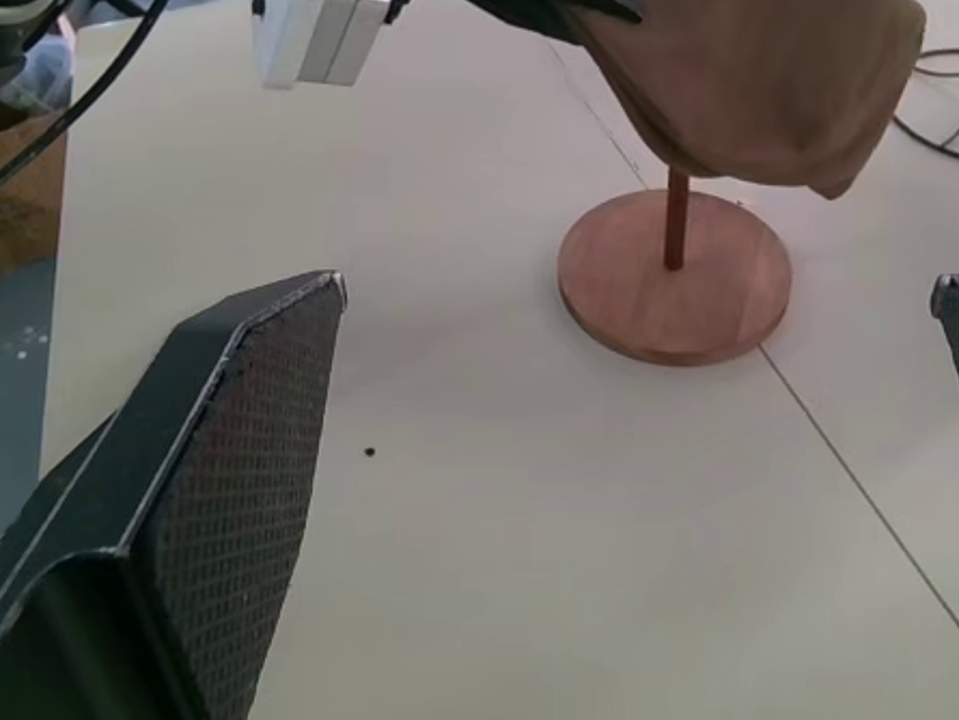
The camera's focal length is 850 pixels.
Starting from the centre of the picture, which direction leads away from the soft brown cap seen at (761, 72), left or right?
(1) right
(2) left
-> (2)
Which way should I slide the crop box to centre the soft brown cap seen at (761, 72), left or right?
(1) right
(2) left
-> (1)
